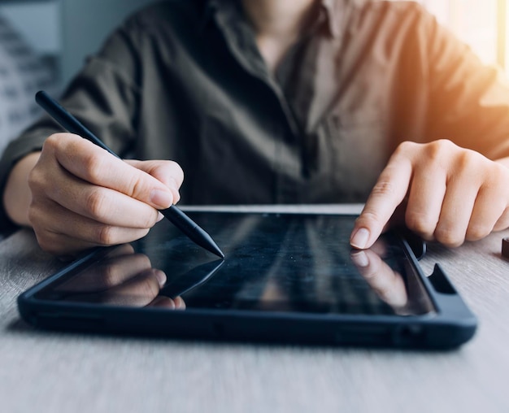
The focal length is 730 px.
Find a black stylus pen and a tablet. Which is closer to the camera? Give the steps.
Black stylus pen: pixel (92, 137), depth ≈ 48.2 cm
Tablet: pixel (255, 286), depth ≈ 39.6 cm
Comparison: 39.6 < 48.2
Closer: tablet
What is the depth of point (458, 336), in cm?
35.2
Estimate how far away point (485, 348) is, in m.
0.366
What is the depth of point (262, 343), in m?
0.366
